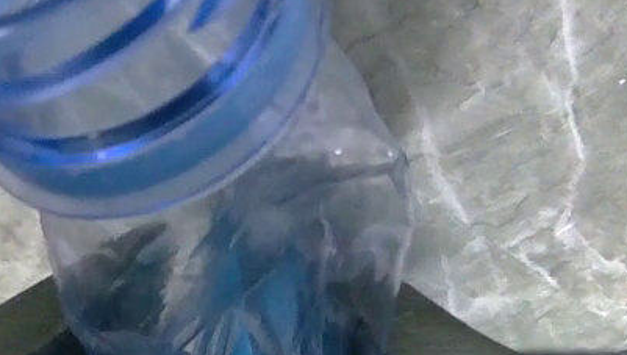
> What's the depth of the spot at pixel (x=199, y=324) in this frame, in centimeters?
The camera is 9.2 centimeters from the spot at pixel (x=199, y=324).
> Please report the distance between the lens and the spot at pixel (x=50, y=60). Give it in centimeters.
Maybe 9.4 centimeters.
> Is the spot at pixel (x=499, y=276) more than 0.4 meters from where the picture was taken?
no
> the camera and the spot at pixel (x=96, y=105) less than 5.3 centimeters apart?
no
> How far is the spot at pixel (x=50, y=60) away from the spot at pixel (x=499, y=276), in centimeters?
Close to 12.7 centimeters.
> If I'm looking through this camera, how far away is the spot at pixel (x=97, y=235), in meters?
Roughly 0.098 meters from the viewpoint.
